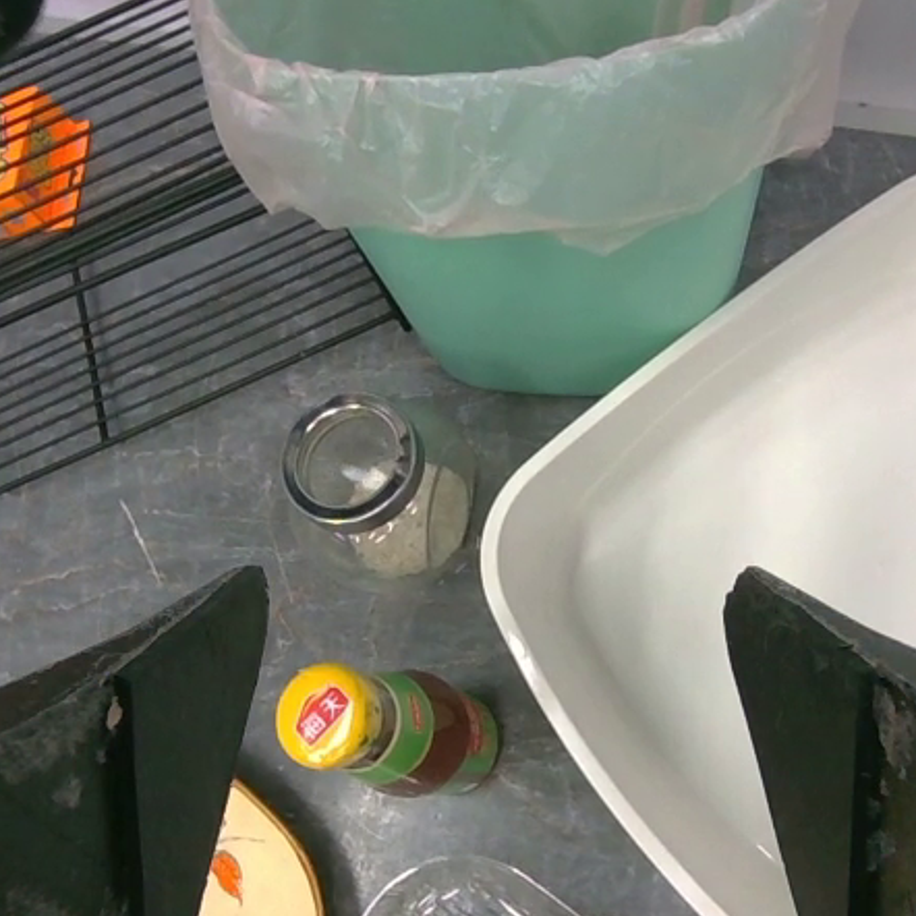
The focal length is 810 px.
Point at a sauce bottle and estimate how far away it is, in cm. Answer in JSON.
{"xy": [405, 732], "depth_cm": 29.0}
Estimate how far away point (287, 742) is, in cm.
25.8
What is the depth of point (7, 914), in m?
0.072
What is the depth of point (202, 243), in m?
0.581
